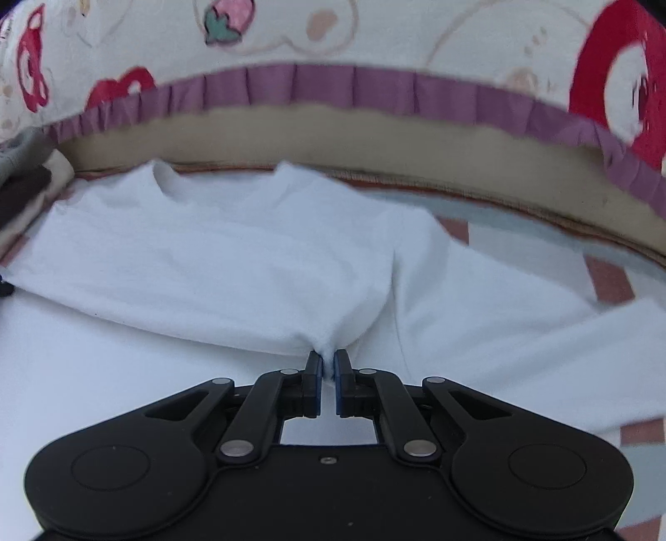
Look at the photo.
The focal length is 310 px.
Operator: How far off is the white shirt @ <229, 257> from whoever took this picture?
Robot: around 23.0 cm
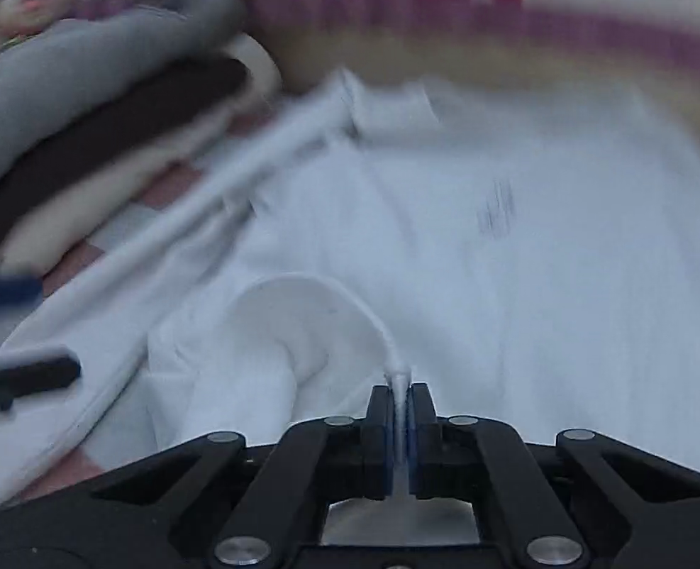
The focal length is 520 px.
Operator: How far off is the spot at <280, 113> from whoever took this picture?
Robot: around 56.1 cm
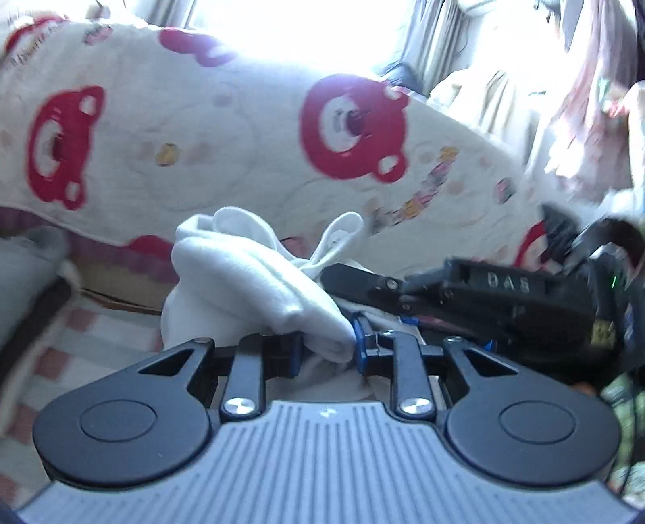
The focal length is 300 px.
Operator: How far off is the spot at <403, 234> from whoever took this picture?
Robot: around 58.4 cm
